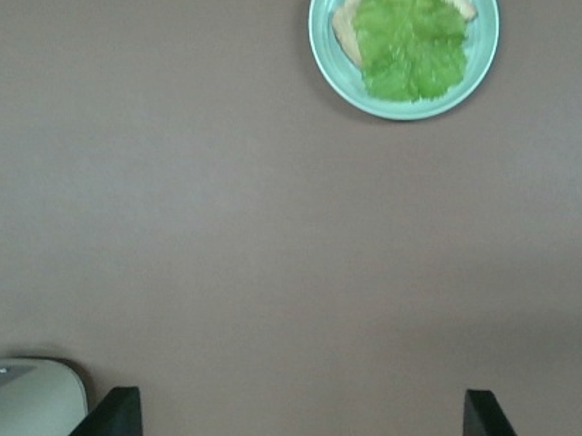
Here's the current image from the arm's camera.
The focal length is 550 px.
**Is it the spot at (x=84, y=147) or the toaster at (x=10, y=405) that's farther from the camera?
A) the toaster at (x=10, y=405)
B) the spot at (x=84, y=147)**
B

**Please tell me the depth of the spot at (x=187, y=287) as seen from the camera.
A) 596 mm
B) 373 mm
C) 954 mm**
A

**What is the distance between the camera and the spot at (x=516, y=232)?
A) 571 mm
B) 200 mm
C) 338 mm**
A

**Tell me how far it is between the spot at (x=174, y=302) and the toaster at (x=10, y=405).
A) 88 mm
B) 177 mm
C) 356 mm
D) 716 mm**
B

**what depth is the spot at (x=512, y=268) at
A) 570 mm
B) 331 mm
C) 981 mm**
A

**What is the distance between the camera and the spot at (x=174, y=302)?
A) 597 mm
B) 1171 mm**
A

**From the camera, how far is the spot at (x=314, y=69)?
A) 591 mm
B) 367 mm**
A

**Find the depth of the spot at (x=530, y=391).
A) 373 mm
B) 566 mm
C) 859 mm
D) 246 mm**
B

